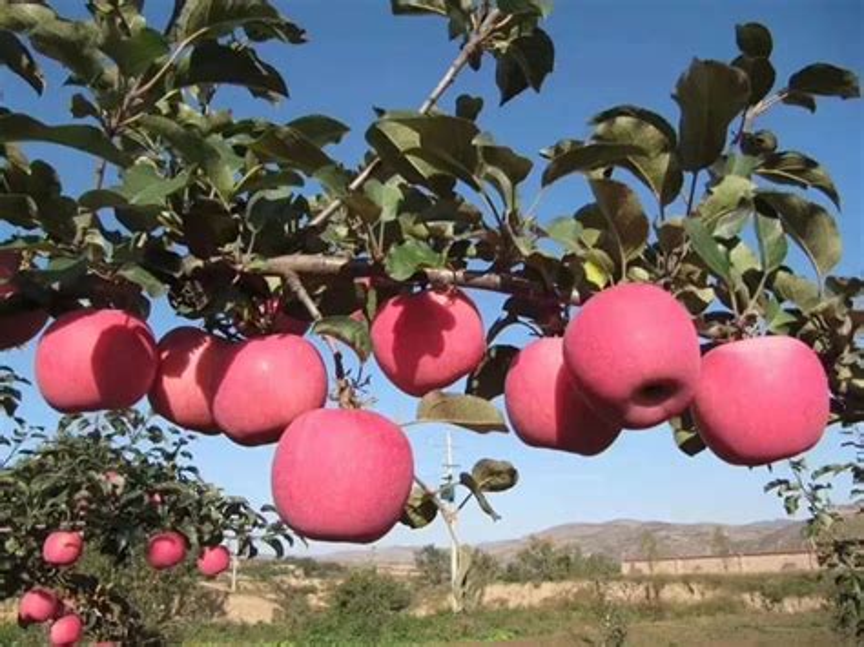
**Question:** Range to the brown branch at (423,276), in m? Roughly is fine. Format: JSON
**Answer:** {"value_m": 0.90}

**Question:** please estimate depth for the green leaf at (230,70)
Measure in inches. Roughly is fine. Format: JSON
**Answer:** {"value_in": 37}

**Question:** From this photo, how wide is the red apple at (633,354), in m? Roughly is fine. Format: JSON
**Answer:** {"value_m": 0.08}

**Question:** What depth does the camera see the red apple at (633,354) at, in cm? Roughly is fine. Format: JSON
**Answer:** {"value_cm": 83}

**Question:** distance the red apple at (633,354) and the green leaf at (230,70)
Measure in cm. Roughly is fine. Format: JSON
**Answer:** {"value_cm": 34}

